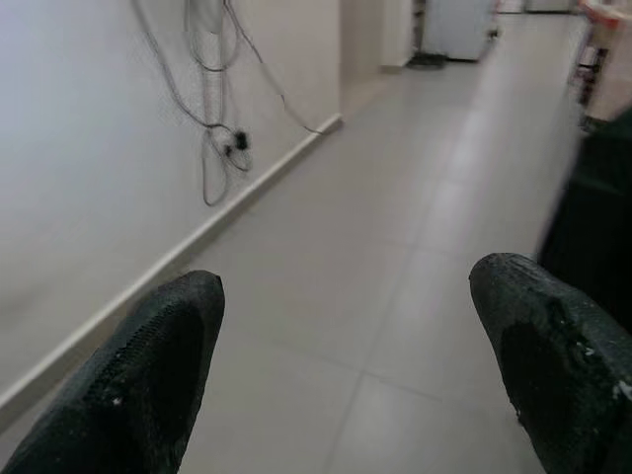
Query: Compute the depth of the spot at [186, 110] in camera coordinates. I need it in m.
Result: approximately 1.108 m
Query: Determine whether the spot at [385, 369] or the spot at [213, 158] is closer to the camera.
Result: the spot at [385, 369]
Query: how far away is the spot at [210, 133] from the camera in this shot
I need it in m.
Result: approximately 1.220 m
Query: how far away is the spot at [213, 158] from the spot at [186, 110]
I need it in m.
Result: approximately 0.188 m
Query: Quick check: how far is the spot at [210, 133] from the spot at [563, 217], in m?
Result: approximately 0.967 m
Query: Depth-wise, how much farther is the spot at [429, 376] than the spot at [563, 217], in m?
Result: approximately 0.305 m
Query: What is the direct line distance between the spot at [429, 376] and the spot at [385, 369], in m?
Result: approximately 0.098 m
